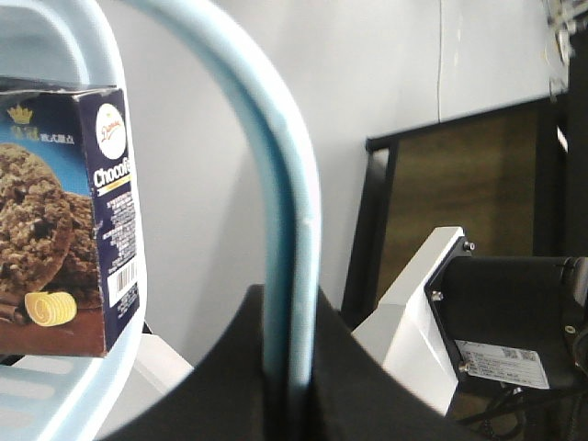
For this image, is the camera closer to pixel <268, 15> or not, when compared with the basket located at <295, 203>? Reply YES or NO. NO
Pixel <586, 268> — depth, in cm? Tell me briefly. From the lens, pixel <586, 268> is about 23.6 centimeters away.
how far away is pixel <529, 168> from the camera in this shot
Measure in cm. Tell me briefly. In this image, the depth of pixel <529, 168> is roughly 127.4 centimeters.
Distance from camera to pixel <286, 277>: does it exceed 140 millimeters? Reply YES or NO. NO
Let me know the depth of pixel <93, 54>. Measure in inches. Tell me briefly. From where the picture was taken, pixel <93, 54> is about 8.5 inches away.
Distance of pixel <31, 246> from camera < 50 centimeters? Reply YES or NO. YES
